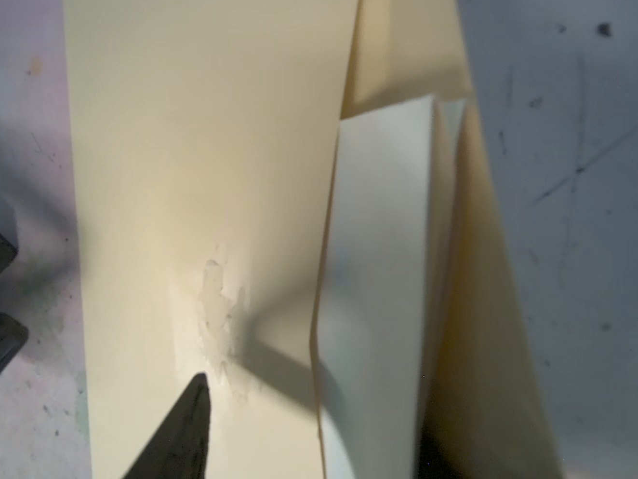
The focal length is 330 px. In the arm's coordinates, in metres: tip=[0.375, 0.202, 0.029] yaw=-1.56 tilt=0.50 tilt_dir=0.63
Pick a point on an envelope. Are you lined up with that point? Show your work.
Envelope: pixel (233, 41)
Going straight down, the gripper lands at: (290, 366)
Offset right in the picture ≈ -0.017 m
Offset up in the picture ≈ 0.097 m
Picture right, in the arm's axes = (cos(yaw), sin(yaw)) = (cos(-1.56), sin(-1.56)) = (0.011, -1.000)
Picture up, in the arm's axes = (-sin(yaw), cos(yaw)) = (1.000, 0.011)
Move = offset right × picture right + offset up × picture up = -0.017 × (0.011, -1.000) + 0.097 × (1.000, 0.011) = (0.097, 0.018) m
Goal = tip + move = (0.375, 0.202) + (0.097, 0.018) = (0.472, 0.220) m
Distance to move = √(0.097² + 0.018²) = 0.099 m
Lined up (within 0.02 m)? 0.099 ≥ 0.02, so no
